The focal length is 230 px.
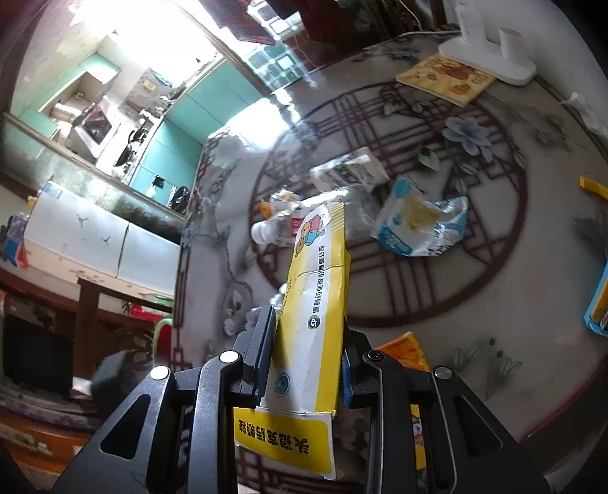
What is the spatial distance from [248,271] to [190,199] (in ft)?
1.141

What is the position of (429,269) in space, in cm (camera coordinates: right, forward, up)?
(13.3, 21.2, -2.0)

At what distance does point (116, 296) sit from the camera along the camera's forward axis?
2.044 feet

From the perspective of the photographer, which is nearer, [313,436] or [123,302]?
[313,436]

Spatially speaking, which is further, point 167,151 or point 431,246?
point 167,151

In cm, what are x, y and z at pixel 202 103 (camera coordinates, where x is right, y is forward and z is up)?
(-110.0, 208.9, 165.0)

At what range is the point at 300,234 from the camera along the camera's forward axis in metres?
0.144

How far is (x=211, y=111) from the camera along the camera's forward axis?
2226 millimetres

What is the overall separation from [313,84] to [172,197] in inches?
78.73

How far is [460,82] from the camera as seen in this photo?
0.244m

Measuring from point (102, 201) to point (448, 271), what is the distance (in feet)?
7.198

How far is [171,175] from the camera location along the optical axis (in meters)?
2.079

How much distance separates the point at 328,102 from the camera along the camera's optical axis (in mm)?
402

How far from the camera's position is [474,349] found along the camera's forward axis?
0.520ft

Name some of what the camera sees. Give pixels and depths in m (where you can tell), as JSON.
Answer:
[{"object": "yellow book", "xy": [445, 78], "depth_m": 0.262}, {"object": "clear plastic bottle", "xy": [281, 224]}, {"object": "blue box", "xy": [599, 304]}, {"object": "fridge", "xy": [84, 239]}, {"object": "white packet", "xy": [350, 167], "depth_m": 0.256}]

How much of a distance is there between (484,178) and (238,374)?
0.299 m

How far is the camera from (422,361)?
0.511 feet

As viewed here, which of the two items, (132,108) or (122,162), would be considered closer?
(122,162)
